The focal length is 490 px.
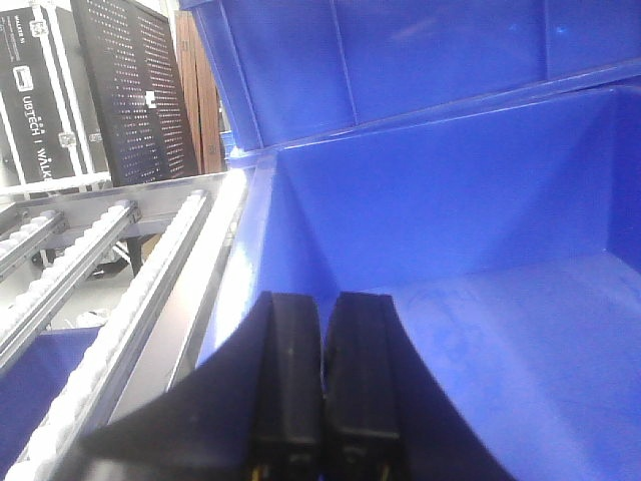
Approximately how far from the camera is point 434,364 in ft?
1.342

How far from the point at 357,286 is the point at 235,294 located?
0.293 metres

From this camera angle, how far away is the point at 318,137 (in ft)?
1.665

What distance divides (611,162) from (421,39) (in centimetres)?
21.5

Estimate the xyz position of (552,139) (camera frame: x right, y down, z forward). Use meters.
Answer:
(0.225, -0.073, 0.464)

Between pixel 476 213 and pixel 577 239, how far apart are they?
0.110 m

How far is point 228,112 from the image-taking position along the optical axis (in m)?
0.509

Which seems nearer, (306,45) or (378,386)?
(378,386)

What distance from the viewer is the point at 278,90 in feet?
1.604

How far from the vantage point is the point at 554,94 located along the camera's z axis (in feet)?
1.592

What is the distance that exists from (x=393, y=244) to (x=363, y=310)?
0.409 m

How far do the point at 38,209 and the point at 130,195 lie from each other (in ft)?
0.597

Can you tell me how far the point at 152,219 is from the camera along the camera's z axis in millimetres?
1010

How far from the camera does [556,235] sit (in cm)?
50.3

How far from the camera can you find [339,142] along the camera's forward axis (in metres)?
0.480

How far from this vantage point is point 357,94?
486 mm

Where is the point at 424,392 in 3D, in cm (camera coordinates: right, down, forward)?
(1.9, 2.9, 8.4)

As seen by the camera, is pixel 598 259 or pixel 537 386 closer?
pixel 537 386

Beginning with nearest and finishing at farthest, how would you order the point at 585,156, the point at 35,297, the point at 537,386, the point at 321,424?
the point at 321,424
the point at 537,386
the point at 585,156
the point at 35,297

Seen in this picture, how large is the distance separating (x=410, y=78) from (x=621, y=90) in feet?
0.616

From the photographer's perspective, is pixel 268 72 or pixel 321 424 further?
pixel 268 72

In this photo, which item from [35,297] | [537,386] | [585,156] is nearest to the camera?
[537,386]

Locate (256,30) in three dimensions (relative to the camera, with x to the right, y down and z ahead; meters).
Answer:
(-0.050, -0.180, 0.477)
